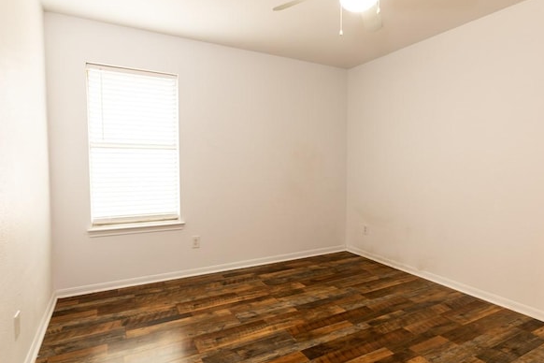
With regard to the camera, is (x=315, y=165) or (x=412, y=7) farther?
(x=315, y=165)

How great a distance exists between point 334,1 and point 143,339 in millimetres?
2993

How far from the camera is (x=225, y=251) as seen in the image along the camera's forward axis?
145 inches

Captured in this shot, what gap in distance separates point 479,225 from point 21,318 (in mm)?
3638

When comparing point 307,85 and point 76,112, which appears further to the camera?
point 307,85

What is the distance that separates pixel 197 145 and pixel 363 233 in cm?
251

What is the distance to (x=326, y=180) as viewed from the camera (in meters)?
4.36

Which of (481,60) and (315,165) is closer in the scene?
(481,60)

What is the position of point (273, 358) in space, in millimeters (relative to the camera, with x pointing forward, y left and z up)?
(2006, -9, -1140)

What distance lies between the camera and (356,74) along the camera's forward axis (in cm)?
435

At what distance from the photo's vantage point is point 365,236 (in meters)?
4.28

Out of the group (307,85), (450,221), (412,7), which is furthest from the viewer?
(307,85)

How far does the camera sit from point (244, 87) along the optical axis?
12.1ft

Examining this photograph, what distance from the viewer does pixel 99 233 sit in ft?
9.94

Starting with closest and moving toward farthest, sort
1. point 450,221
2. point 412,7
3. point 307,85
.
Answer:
point 412,7 → point 450,221 → point 307,85

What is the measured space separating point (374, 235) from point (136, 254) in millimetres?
2904

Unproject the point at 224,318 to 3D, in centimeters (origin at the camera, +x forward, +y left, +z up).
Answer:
(252, 38, -111)

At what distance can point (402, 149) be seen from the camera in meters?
3.74

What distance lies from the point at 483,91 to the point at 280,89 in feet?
7.04

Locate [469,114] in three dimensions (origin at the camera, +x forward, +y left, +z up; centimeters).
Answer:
(305, -192, 65)

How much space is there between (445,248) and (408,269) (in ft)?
1.79

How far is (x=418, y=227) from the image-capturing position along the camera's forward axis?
140 inches

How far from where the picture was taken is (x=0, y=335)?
145cm
